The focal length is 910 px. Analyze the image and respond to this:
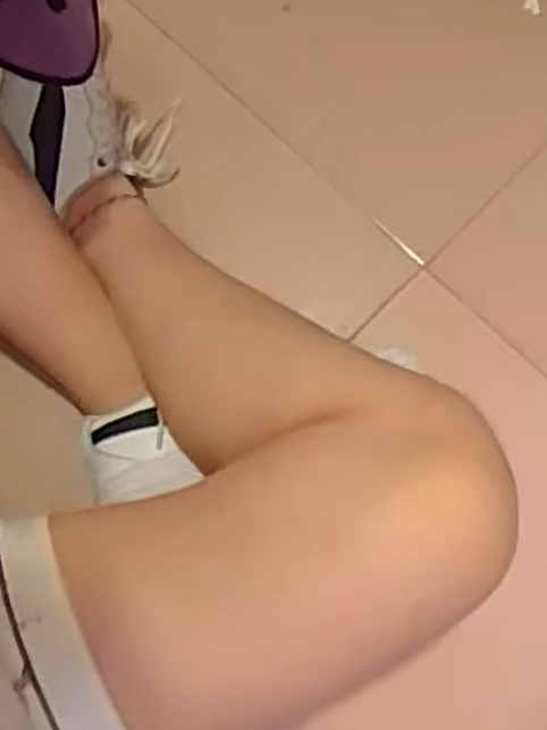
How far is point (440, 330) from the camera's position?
755 mm

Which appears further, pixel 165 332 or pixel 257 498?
pixel 165 332

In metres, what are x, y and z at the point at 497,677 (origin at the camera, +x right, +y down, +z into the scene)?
(0.169, 0.233, 0.703)

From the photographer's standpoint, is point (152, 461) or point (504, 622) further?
point (504, 622)

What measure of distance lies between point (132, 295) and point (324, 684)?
0.302 m

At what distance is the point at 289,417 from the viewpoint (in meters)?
0.522

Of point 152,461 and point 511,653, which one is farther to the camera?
point 511,653

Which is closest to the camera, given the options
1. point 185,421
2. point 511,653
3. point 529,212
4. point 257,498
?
point 257,498

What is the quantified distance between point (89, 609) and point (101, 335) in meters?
0.209

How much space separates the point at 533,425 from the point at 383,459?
33.2 centimetres

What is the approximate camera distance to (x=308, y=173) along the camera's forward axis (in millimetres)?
763

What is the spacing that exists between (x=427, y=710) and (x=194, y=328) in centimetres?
34.2

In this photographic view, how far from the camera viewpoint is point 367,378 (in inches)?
20.51

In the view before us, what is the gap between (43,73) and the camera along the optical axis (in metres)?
0.533

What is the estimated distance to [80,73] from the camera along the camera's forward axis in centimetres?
55.6

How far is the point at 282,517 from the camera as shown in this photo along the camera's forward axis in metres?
0.478

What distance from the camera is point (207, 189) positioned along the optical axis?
0.765 meters

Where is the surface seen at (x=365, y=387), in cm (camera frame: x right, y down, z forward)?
(5.3, 1.2, 51.4)

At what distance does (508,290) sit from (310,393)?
0.318 metres

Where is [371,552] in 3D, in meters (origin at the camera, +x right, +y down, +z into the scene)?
(0.050, 0.093, 0.467)

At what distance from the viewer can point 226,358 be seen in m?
0.568

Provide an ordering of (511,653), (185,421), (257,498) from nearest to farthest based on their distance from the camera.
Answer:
(257,498)
(185,421)
(511,653)

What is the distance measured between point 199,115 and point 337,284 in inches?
7.60
